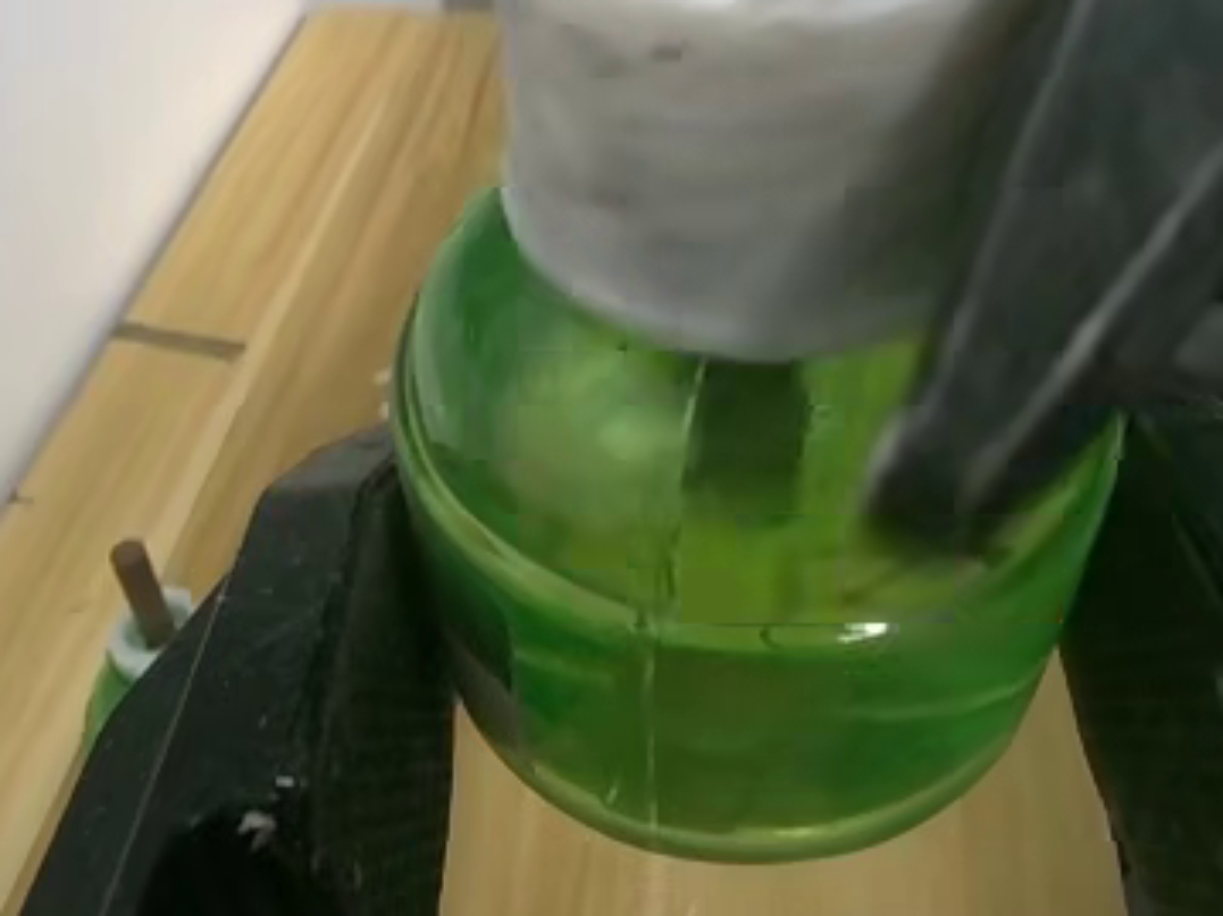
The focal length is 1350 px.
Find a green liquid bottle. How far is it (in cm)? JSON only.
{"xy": [737, 614], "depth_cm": 6.7}
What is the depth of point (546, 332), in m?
0.068
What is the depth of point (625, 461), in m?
0.066
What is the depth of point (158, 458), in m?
0.395
